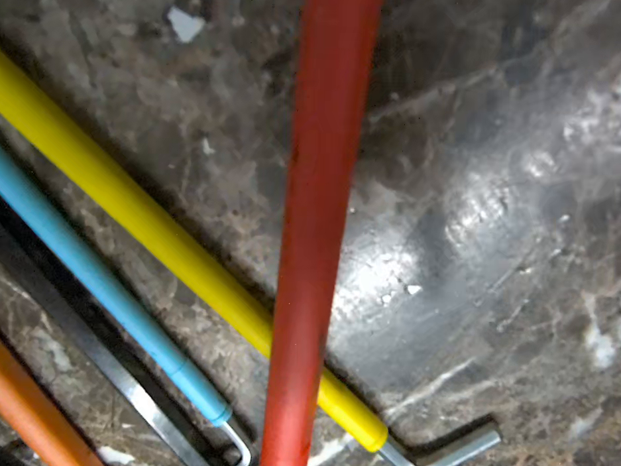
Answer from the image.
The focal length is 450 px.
> Which one's further back, the point at (52,399) or the point at (124,211)?
point at (52,399)
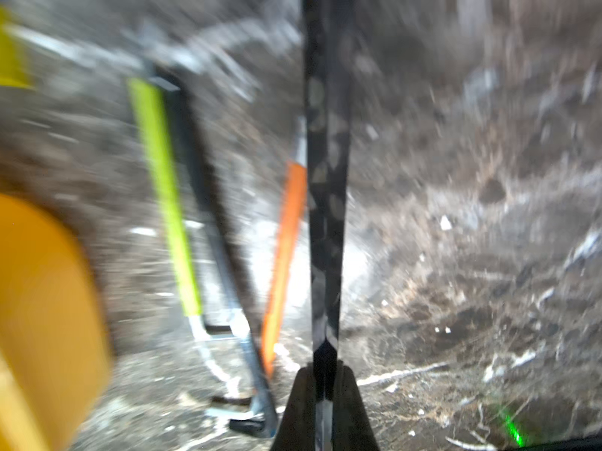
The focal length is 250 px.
> Which one's further back, the point at (393,180) or the point at (394,429)?
point at (394,429)
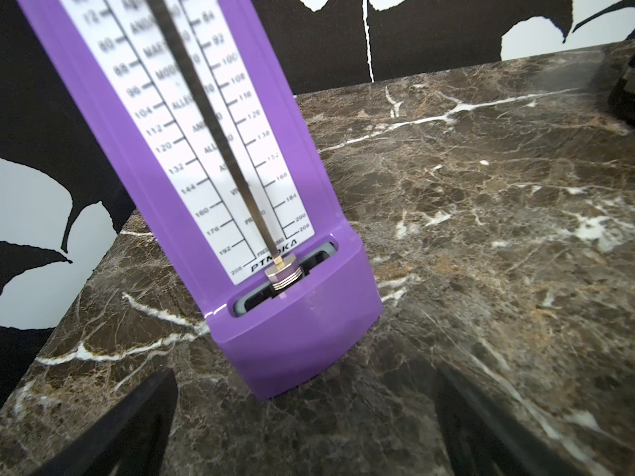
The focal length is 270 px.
> Which one's further back, the point at (560,351) or the point at (162,281)?
point at (162,281)
